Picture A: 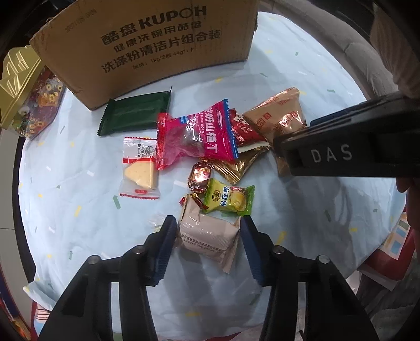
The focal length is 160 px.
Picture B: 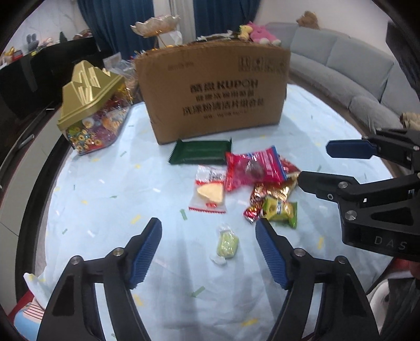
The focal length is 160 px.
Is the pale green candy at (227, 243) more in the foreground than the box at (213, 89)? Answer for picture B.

Yes.

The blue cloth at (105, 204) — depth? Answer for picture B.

Approximately 0.198 metres.

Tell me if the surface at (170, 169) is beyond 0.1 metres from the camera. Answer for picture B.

Yes.

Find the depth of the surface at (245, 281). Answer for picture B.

Roughly 0.132 metres from the viewpoint.

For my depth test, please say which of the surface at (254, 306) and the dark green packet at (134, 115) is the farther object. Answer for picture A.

I'd go with the dark green packet at (134, 115).

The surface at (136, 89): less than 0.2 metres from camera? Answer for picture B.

No.

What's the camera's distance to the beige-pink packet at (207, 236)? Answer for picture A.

0.112 metres from the camera.

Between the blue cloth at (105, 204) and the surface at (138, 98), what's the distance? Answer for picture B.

About 0.393 metres, straight-line.

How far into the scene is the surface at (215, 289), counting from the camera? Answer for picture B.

Around 0.128 metres.

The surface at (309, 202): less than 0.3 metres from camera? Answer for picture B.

Yes.

